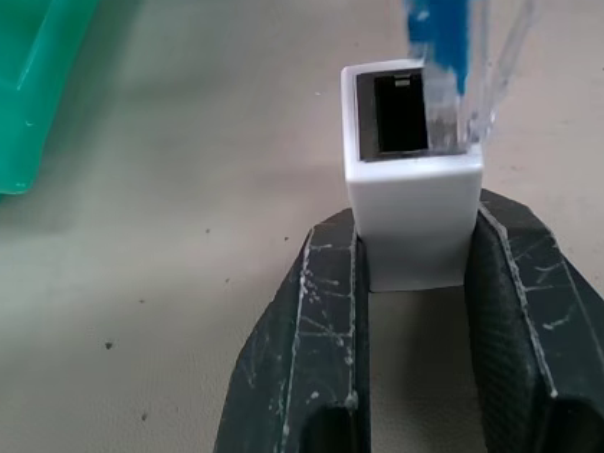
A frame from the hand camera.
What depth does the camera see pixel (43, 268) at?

Pixel (43, 268) sits about 0.109 m away.

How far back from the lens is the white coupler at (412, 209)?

Roughly 0.077 m from the viewpoint.

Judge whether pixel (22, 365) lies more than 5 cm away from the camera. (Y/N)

Y

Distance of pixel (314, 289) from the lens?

0.071 m, roughly.

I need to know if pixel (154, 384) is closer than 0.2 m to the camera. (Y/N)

Y

